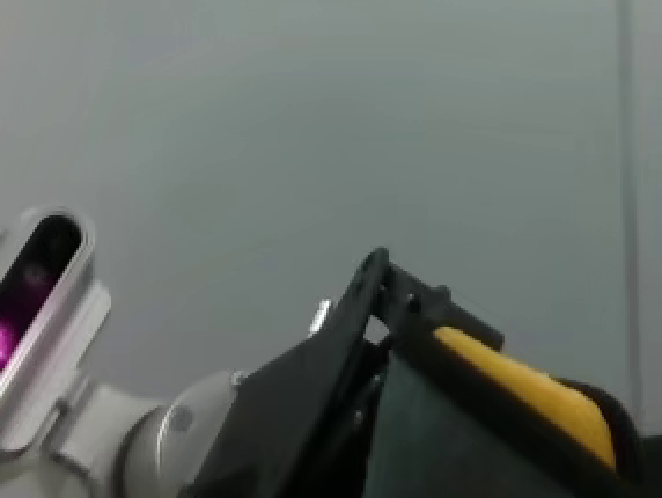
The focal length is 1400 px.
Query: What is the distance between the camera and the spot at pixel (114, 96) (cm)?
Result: Approximately 77.5 cm
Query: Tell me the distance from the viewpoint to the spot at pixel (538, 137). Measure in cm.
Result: Approximately 80.6 cm
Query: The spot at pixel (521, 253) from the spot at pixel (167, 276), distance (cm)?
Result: Approximately 20.7 cm
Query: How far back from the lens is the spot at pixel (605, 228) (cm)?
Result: Approximately 82.8 cm
